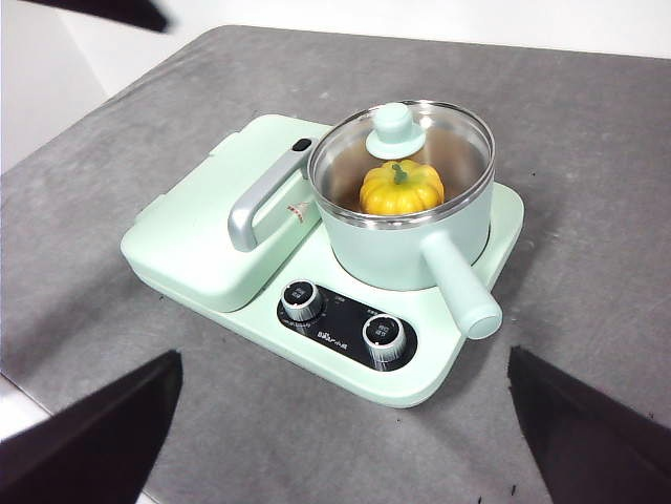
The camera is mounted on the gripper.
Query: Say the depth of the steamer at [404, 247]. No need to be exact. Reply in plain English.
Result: Along the camera's viewing axis, the steamer at [404, 247] is 37 cm out.
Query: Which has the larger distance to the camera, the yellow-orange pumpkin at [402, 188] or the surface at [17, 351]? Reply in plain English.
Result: Comparing the yellow-orange pumpkin at [402, 188] with the surface at [17, 351], the object at greater depth is the surface at [17, 351].
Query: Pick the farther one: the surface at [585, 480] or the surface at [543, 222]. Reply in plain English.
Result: Measured from the camera, the farther of the surface at [585, 480] and the surface at [543, 222] is the surface at [543, 222].
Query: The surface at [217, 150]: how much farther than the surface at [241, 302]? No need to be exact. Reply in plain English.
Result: From the viewpoint, the surface at [217, 150] is farther than the surface at [241, 302] by approximately 14 cm.
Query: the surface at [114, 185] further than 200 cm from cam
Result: no
